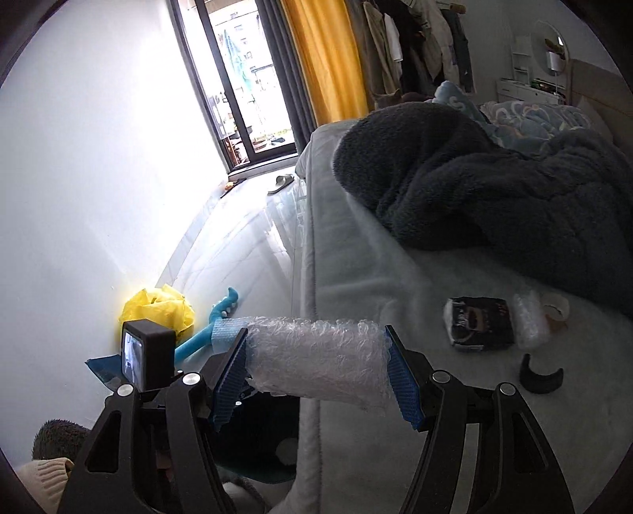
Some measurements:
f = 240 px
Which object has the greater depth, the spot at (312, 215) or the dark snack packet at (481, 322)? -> spot at (312, 215)
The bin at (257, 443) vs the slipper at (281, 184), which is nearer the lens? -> bin
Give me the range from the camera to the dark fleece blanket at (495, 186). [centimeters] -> 19.6
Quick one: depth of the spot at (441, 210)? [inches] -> 9.5
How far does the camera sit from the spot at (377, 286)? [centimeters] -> 26.5
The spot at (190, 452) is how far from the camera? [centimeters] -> 4.0
